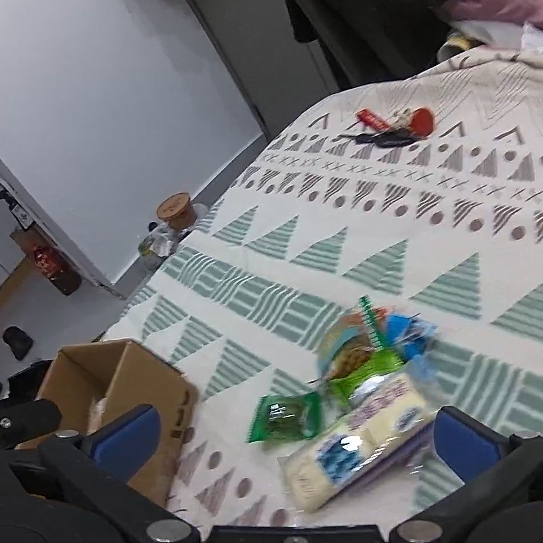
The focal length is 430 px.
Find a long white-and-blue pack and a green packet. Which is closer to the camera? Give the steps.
Long white-and-blue pack: at (361, 445), depth ~ 26.5 cm
Green packet: at (286, 416), depth ~ 32.4 cm
Compare the depths: 26.5 < 32.4
Closer: long white-and-blue pack
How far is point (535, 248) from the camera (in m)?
0.337
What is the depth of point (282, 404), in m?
0.333
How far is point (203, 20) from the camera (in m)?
1.385
